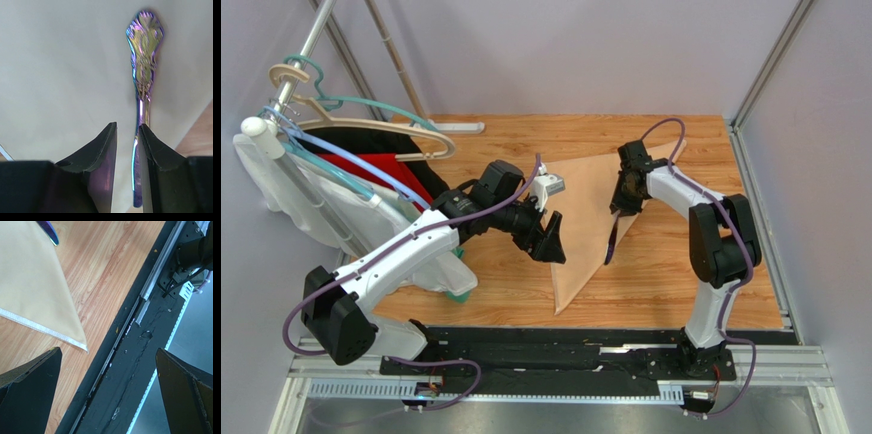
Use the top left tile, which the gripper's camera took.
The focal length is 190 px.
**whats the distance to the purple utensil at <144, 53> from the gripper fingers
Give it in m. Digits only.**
0.058

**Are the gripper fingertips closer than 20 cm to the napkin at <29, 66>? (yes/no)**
yes

